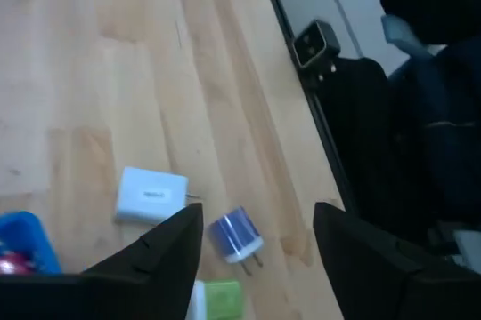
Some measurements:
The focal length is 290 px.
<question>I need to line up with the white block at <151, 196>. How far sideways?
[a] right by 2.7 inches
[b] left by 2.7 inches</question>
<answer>[b] left by 2.7 inches</answer>
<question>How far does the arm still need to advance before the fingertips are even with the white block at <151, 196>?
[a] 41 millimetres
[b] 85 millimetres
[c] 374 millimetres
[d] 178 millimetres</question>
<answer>[b] 85 millimetres</answer>
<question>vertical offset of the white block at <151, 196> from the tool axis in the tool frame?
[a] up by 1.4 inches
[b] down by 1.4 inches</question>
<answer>[b] down by 1.4 inches</answer>
